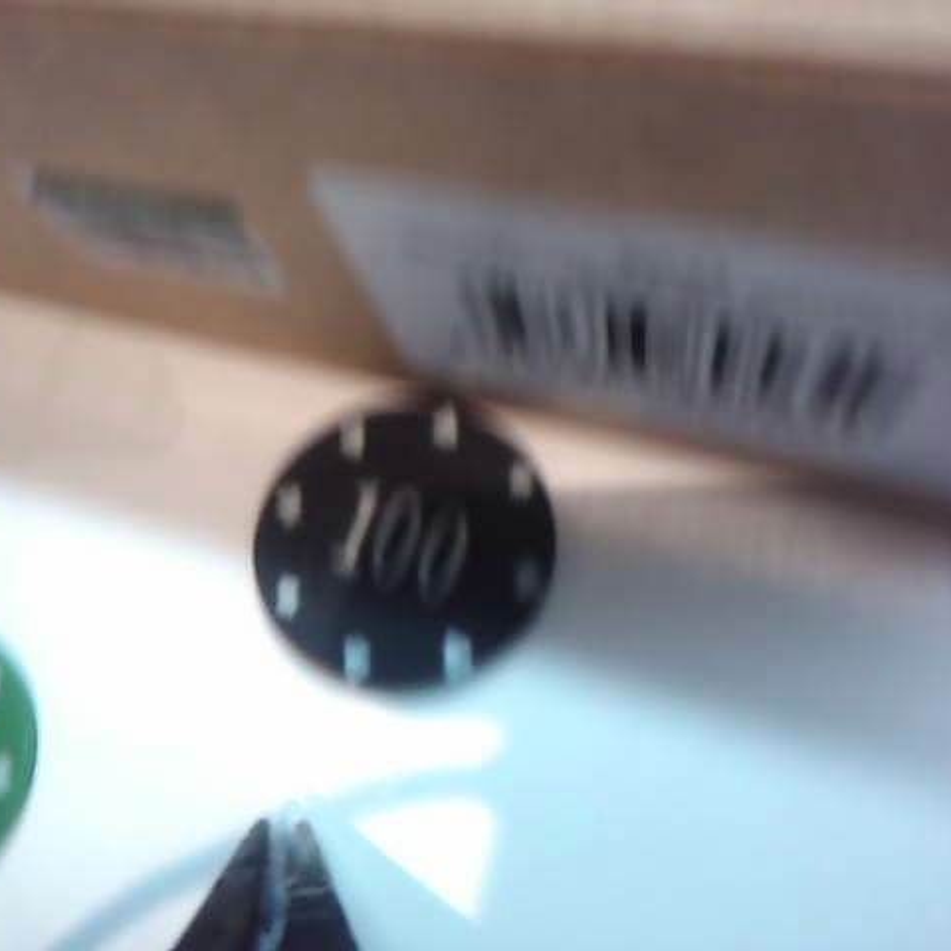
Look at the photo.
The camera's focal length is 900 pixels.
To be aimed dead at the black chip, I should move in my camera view up.
